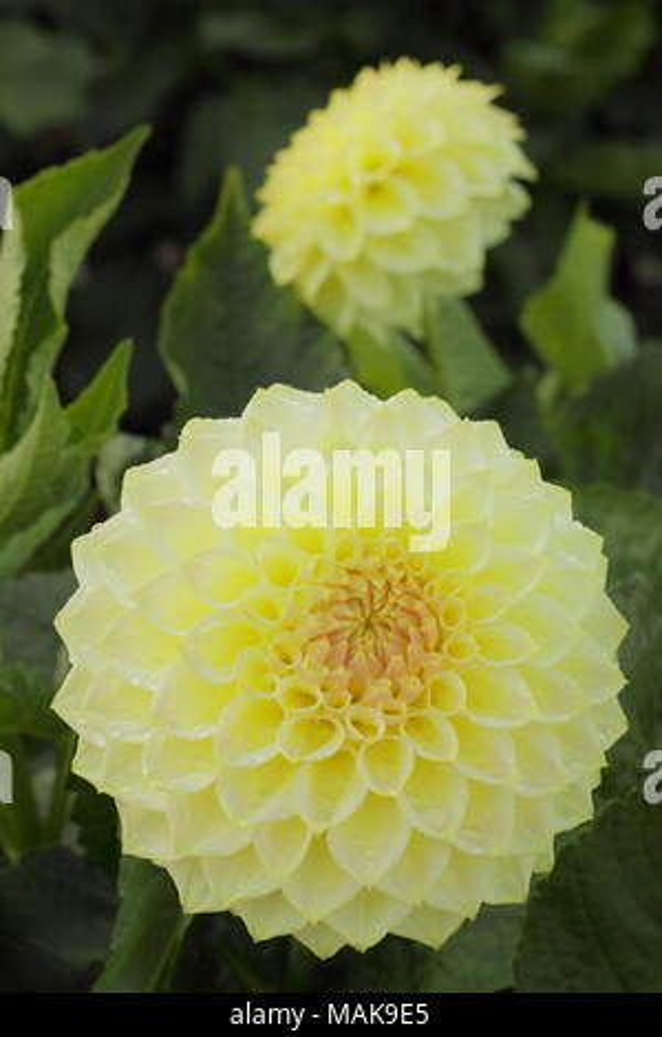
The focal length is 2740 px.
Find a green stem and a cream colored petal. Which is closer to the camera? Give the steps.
Green stem: at (60, 790), depth ≈ 58.6 cm
Cream colored petal: at (369, 839), depth ≈ 47.5 cm
Comparison: 47.5 < 58.6
Closer: cream colored petal
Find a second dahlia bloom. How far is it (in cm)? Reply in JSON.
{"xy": [343, 682], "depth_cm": 48.6}
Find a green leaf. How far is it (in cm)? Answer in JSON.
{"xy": [237, 323], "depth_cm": 62.3}
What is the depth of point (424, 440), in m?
0.490
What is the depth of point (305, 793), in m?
0.477
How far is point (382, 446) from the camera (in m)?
0.491
